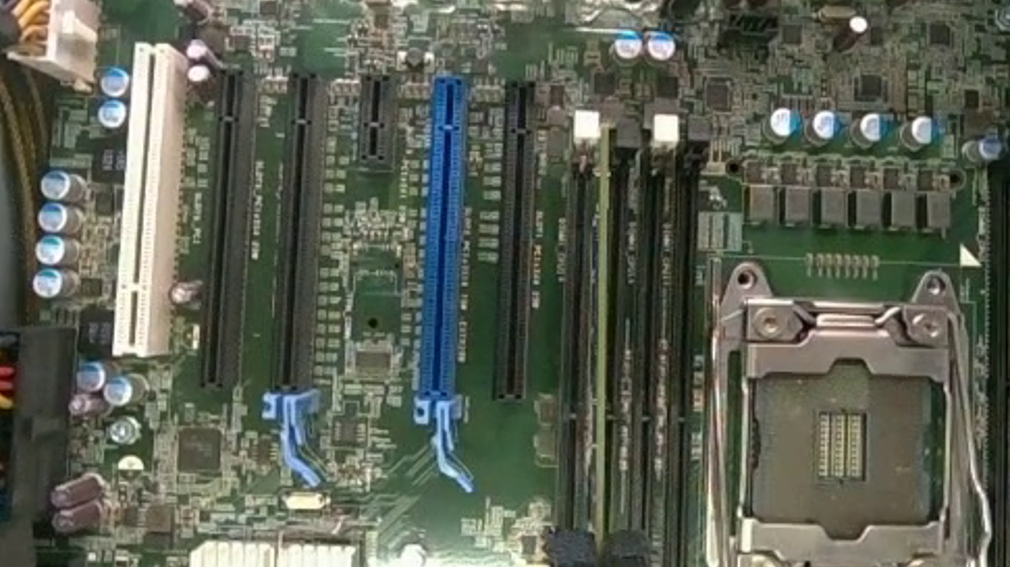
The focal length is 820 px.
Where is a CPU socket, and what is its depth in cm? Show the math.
Position in the image: (838, 451)
Opposite edges: (705, 442), (977, 448)
Size in the image = sqrt((977 - 705)**2 + (448 - 442)**2) = 272 px
Physical size ~ 7.9 cm
Distance = focal length * physical size / size in the image = 820 * 7.9 / 272 = 23.8 cm
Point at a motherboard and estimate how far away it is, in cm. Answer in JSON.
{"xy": [728, 252], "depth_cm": 24.1}
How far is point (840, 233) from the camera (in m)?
0.24
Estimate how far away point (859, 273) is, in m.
0.24
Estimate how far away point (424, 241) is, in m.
0.23
